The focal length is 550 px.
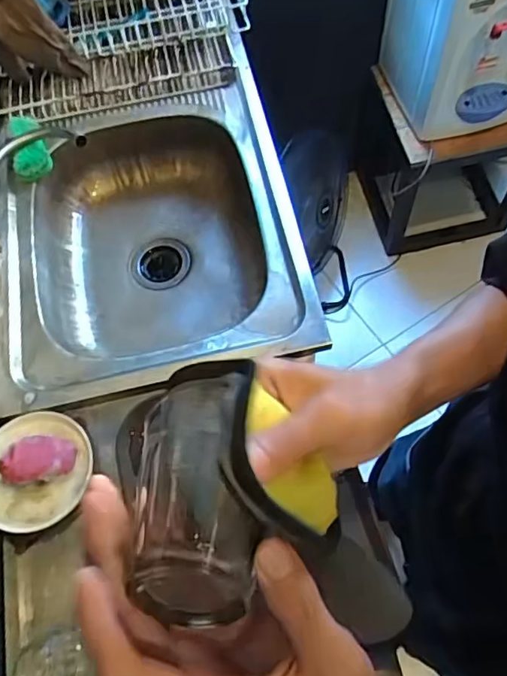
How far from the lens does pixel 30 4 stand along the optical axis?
917mm

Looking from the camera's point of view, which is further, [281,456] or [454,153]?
[454,153]

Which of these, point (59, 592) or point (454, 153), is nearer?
point (59, 592)

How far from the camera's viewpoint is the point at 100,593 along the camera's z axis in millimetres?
209

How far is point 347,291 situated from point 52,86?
97.7cm

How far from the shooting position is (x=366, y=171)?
5.960ft

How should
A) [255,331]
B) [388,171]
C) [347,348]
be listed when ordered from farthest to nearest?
[388,171] → [347,348] → [255,331]

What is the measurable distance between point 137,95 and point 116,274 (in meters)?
0.336

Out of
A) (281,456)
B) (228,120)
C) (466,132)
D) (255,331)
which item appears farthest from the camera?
(466,132)

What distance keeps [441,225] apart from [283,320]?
1.243m

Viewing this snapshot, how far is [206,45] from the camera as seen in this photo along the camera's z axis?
1.060m

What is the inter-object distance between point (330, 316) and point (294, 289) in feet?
2.702

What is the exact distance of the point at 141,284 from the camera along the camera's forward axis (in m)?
1.027

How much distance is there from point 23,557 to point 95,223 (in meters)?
0.602

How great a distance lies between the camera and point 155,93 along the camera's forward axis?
102.4cm

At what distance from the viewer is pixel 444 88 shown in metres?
1.208

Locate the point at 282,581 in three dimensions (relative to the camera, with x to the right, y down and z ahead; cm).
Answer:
(1.1, 9.6, 22.1)

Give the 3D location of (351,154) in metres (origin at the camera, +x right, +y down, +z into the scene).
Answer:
(0.319, -0.594, 1.762)

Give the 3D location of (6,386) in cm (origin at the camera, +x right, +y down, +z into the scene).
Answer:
(-35.4, 6.9, 81.3)

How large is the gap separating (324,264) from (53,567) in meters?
1.173

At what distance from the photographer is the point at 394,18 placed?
4.411 feet

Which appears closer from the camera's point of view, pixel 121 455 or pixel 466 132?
pixel 121 455

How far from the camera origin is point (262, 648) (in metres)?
0.274
